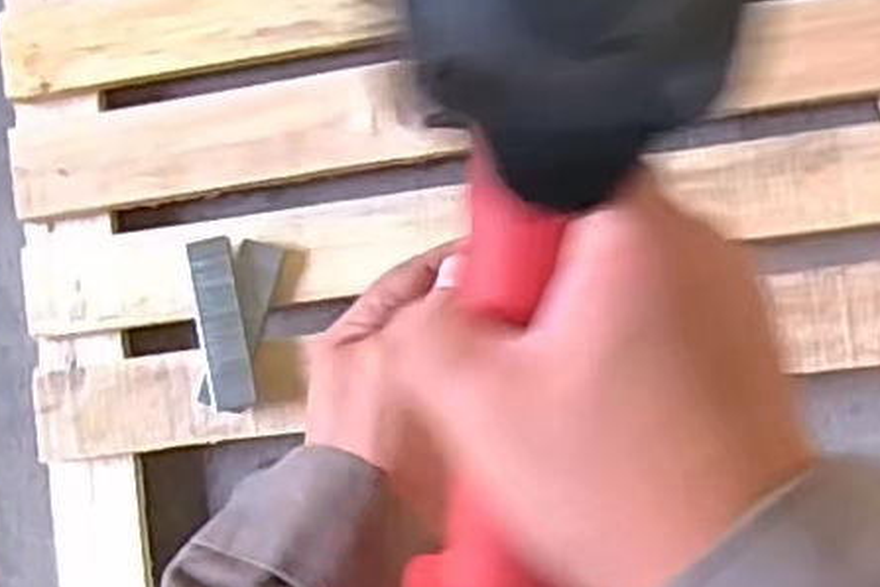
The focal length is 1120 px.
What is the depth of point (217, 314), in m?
0.708
